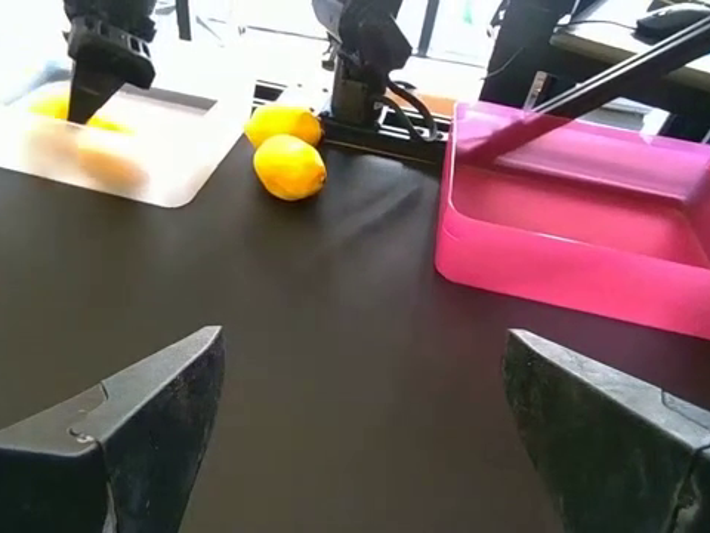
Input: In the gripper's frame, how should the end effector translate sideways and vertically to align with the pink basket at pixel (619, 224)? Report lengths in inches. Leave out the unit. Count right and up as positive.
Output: +10.5, -2.1
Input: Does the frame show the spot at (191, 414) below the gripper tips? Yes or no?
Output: Yes.
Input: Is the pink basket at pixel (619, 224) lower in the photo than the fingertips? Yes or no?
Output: No.
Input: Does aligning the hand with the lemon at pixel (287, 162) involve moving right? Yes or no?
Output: No.
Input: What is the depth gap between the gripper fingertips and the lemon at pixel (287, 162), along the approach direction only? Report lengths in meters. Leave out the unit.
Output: 0.304
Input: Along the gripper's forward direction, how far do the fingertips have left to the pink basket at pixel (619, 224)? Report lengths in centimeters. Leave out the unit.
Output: 33.6
